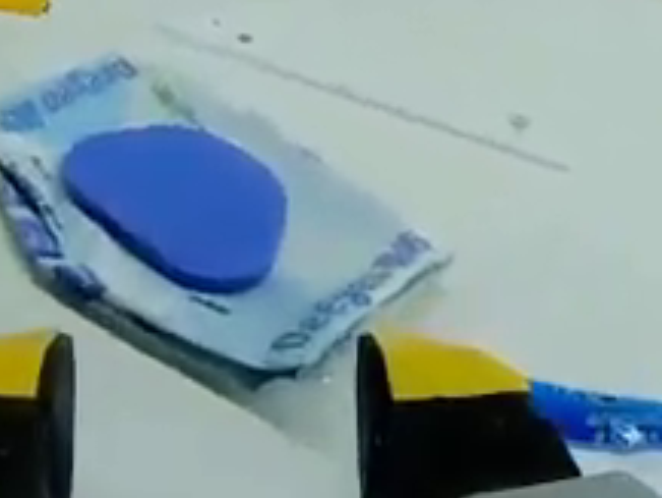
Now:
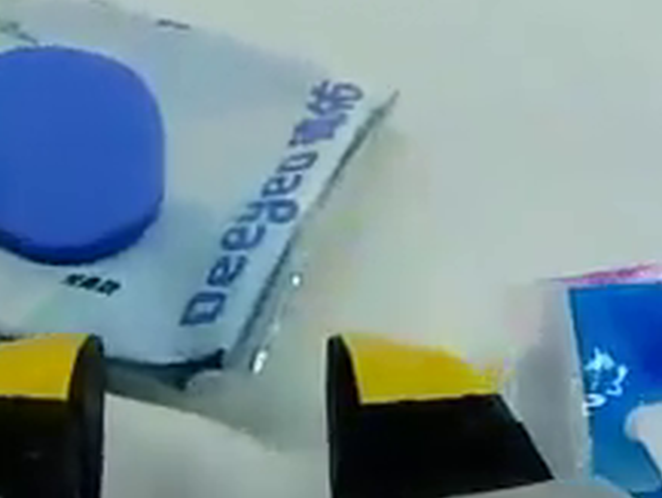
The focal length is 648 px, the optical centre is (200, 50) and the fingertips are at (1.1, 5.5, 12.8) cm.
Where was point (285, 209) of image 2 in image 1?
[362, 298]
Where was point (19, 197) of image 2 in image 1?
[165, 229]
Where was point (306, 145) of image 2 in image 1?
[385, 267]
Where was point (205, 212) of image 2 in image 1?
[306, 285]
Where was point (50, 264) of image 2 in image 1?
[179, 283]
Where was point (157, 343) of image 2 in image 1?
[251, 352]
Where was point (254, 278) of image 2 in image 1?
[332, 332]
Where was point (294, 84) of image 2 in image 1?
[387, 226]
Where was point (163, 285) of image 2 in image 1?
[264, 320]
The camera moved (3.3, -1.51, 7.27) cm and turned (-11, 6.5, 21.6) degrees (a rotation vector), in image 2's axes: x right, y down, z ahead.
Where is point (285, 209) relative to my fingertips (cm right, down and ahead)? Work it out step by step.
Match in image 1: (362, 298)
Lens distortion: too large to triangulate
Depth ≈ 16.3 cm
Right of the camera = (x - centre x) × depth / focal length = (285 - 200) × 16.3 / 648 = 2.1 cm
Down from the camera = (y - centre y) × depth / focal length = (209 - 50) × 16.3 / 648 = 4.0 cm
From the fingertips = (right, down, depth) - fingertips = (2.1, 4.0, 16.3) - (1.1, 5.5, 12.8) = (1.0, -1.5, 3.5) cm
Would the fingertips close on that exact spot? no
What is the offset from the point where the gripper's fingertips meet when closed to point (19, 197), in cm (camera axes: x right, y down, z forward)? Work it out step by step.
Match in image 1: (165, 229)
Lens distortion: too large to triangulate
Depth ≈ 18.2 cm
Right of the camera ≈ -5.3 cm
Down from the camera ≈ 4.3 cm
From the fingertips = (right, down, depth) - fingertips = (-5.3, 4.3, 18.2) - (1.1, 5.5, 12.8) = (-6.4, -1.2, 5.4) cm
Would the fingertips close on that exact spot? no
